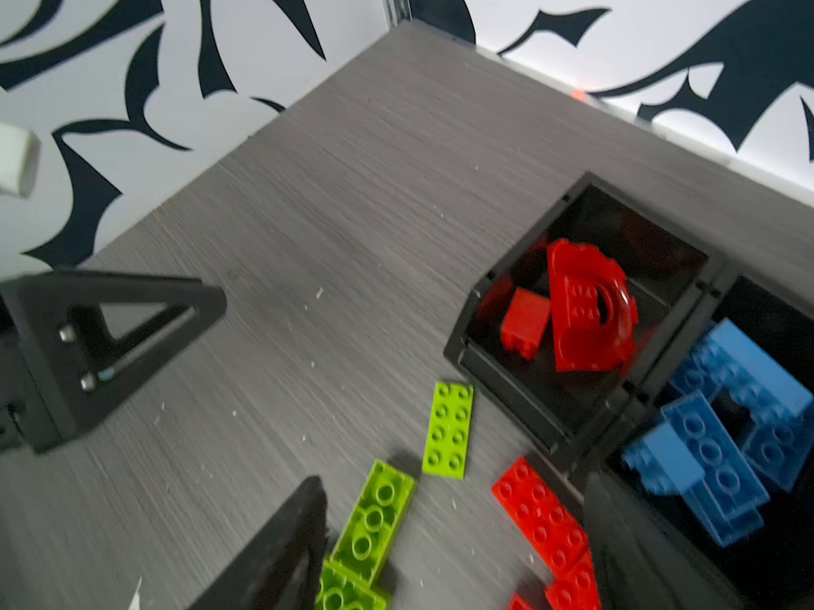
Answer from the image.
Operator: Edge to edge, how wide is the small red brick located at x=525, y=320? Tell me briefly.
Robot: I'd say 1.3 inches.
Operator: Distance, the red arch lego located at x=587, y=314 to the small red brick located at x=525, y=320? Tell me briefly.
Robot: Roughly 1.9 inches.
